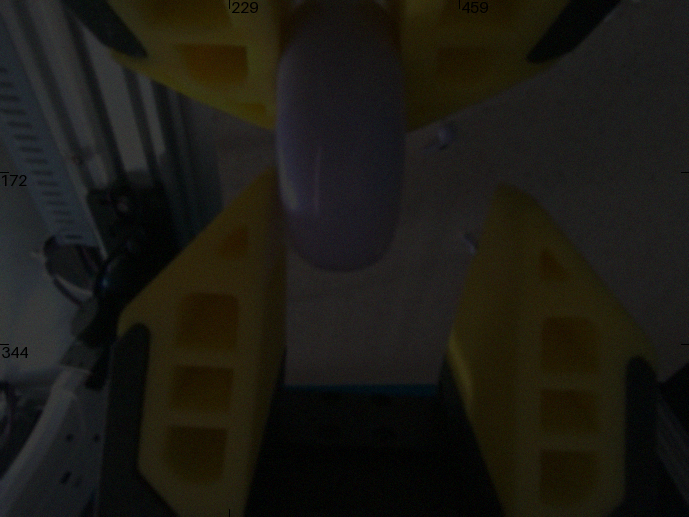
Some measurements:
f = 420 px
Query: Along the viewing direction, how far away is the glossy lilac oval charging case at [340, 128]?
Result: Roughly 0.055 meters.
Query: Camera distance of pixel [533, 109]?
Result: Roughly 0.352 meters.
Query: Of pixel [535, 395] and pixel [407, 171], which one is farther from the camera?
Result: Pixel [407, 171].
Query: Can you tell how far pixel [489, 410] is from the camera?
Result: Roughly 0.085 meters.
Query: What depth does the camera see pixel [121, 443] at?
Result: Roughly 0.071 meters.
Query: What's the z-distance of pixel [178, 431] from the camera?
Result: Roughly 0.076 meters.
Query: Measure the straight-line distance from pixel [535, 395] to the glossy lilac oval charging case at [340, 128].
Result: Roughly 0.056 meters.
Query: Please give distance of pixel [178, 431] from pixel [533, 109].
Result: Roughly 0.370 meters.
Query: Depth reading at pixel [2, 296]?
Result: Roughly 0.470 meters.
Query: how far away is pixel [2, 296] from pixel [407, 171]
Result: Roughly 0.470 meters.
